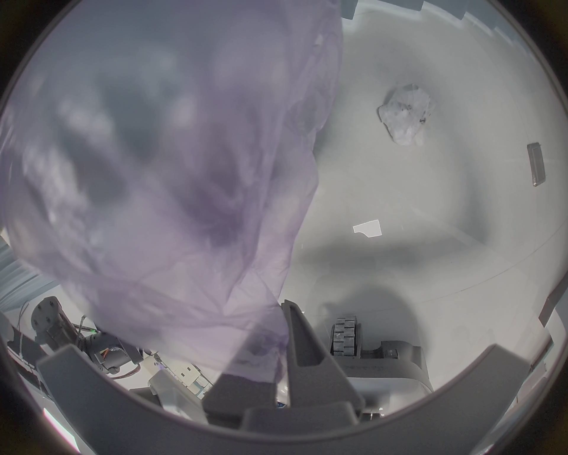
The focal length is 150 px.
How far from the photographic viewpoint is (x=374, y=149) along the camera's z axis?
0.898 feet

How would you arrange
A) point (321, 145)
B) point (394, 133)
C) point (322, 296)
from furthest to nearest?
1. point (322, 296)
2. point (321, 145)
3. point (394, 133)

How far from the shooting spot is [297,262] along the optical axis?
415mm

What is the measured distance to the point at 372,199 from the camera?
0.298 metres

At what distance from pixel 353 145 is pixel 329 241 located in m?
0.228

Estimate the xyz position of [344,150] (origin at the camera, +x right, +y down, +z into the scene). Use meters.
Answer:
(0.136, -0.170, 0.301)

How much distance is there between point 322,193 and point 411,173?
202 mm

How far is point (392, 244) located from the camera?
0.302 m

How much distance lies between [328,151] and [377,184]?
130 millimetres

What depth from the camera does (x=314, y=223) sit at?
0.367m

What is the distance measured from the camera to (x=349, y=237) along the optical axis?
1.112 feet

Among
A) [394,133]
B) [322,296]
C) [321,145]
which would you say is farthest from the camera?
[322,296]

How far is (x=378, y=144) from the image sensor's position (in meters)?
0.267

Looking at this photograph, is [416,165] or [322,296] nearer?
[416,165]

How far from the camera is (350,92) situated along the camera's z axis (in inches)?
10.07

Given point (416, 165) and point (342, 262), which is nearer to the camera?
point (416, 165)

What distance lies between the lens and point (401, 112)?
198 millimetres

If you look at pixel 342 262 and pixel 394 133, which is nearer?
pixel 394 133

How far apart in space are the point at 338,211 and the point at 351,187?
0.204 ft

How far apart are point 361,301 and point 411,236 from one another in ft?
0.715

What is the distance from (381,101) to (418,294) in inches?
18.62

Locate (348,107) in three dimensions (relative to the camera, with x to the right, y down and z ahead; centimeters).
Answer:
(14.9, -26.9, 27.4)

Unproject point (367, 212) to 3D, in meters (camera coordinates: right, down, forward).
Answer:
(0.186, -0.034, 0.309)
